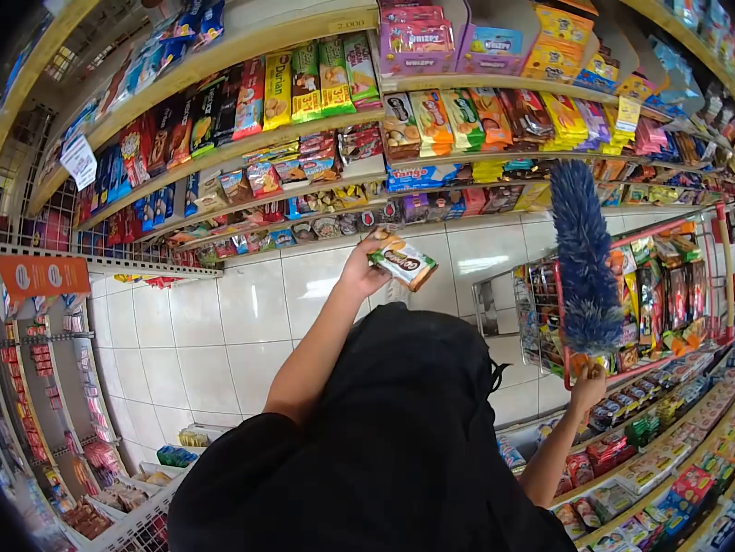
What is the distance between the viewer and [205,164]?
1.525 feet

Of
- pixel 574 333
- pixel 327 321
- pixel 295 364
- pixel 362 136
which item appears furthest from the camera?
pixel 362 136

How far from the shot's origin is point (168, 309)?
4.443 feet

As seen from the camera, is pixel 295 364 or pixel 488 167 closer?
pixel 295 364

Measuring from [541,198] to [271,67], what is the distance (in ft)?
3.48

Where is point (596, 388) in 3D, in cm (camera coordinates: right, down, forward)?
(46.0, 22.8, 40.0)

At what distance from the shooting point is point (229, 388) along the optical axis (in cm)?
130.7

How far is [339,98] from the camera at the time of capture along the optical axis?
396mm

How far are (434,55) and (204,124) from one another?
0.42 meters

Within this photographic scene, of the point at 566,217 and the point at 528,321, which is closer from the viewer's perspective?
the point at 566,217

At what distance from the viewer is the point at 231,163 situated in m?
0.69

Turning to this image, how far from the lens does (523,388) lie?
3.785ft

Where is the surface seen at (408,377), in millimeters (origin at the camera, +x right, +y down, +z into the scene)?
(50, 125, 332)

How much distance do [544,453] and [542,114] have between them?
66.5cm

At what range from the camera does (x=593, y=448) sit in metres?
0.72

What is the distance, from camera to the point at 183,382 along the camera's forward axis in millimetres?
1345

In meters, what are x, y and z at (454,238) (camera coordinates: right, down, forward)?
(0.399, -0.170, 1.251)

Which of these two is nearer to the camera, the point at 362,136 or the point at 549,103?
the point at 549,103

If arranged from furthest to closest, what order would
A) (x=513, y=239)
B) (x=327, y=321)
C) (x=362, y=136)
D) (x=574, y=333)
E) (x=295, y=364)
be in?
(x=513, y=239) > (x=362, y=136) > (x=574, y=333) > (x=327, y=321) > (x=295, y=364)

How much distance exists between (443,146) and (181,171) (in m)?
0.55

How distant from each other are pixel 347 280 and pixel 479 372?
261 millimetres

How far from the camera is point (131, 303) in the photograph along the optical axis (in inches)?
53.99

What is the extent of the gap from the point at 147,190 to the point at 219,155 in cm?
22.9
